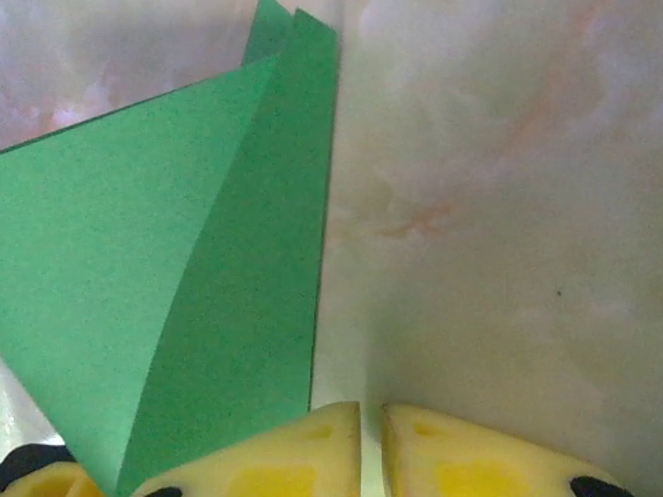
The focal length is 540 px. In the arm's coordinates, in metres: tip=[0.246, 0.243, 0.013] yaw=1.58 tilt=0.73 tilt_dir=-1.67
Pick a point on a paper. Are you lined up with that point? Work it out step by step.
Paper: pixel (196, 272)
Spot straight below the gripper: (378, 420)
Offset right in the picture ≈ -0.029 m
Offset up in the picture ≈ 0.025 m
Picture right, in the arm's axes = (cos(yaw), sin(yaw)) = (cos(1.58), sin(1.58)) = (-0.009, 1.000)
Picture up, in the arm's axes = (-sin(yaw), cos(yaw)) = (-1.000, -0.009)
Move = offset right · picture right + offset up · picture up = -0.029 · (-0.009, 1.000) + 0.025 · (-1.000, -0.009) = (-0.025, -0.029) m
Target = tip + move = (0.246, 0.243) + (-0.025, -0.029) = (0.221, 0.214) m
Distance to move = √((-0.025)² + (-0.029)²) = 0.038 m
Lined up (within 0.02 m)? 0.038 ≥ 0.02, so no
